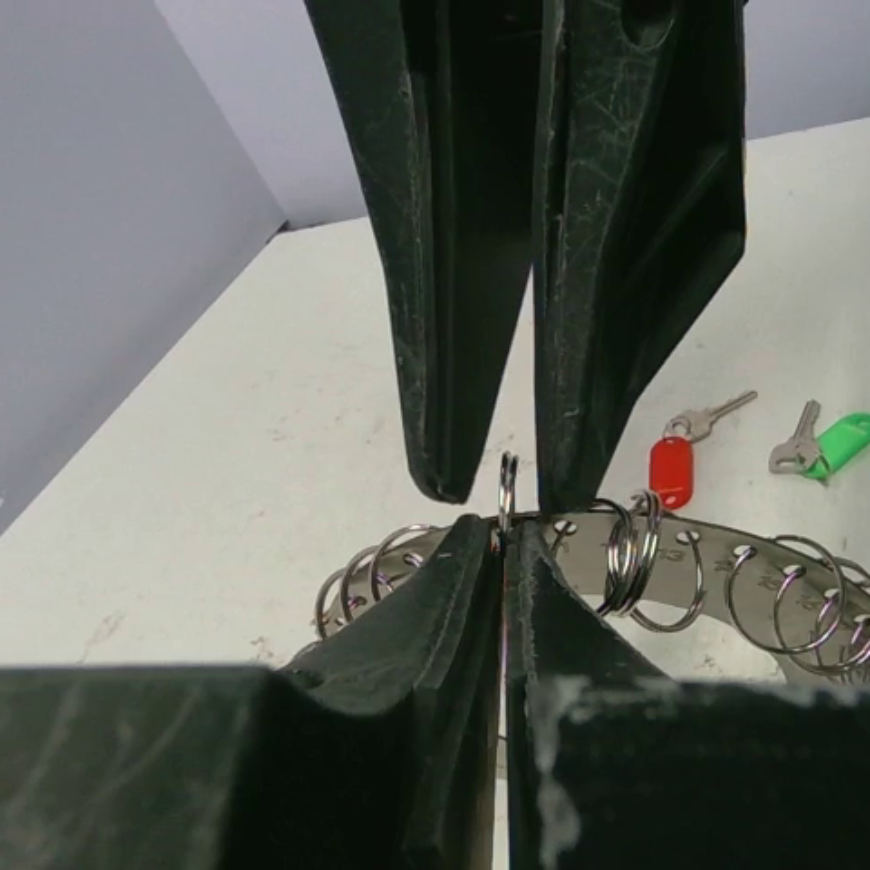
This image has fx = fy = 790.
end effector approach distance the green-tagged key ... 16.8 cm
required lateral move for the green-tagged key ... Right
L/R offset from the fingertips to the red tag ... 8.2 cm to the right
